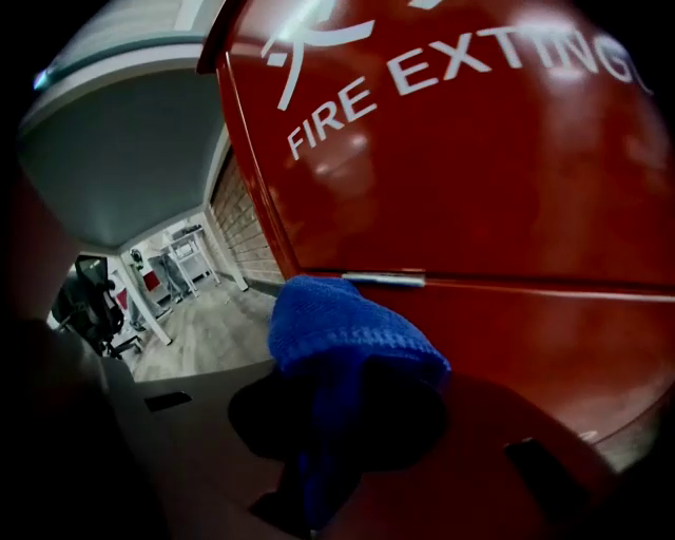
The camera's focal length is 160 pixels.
Which one's further back, the spot at (245,212) or the spot at (259,264)?
Answer:
The spot at (259,264).
How far does the spot at (198,343) lie from the point of view of this shot? Report lengths in metres.
Answer:
0.642m.
Compute the depth of the spot at (215,178) in camera coordinates. Report lengths in metres.
Answer:
0.564m.
Compare the depth of the spot at (235,308) and the spot at (208,344); which is closer to the camera?
Answer:
The spot at (208,344).
